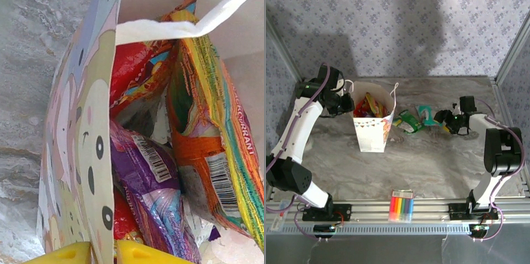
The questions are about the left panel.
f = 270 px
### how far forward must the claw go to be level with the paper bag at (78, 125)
Looks like 0.026 m.

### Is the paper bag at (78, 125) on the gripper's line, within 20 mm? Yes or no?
No

